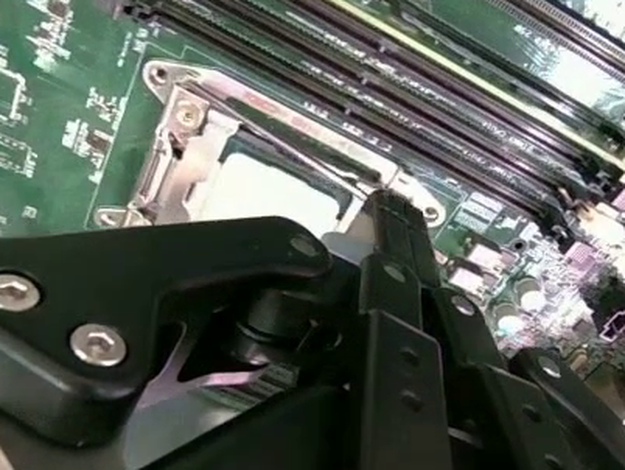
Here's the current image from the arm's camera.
Find the cpu and give the pixel. -> (260, 189)
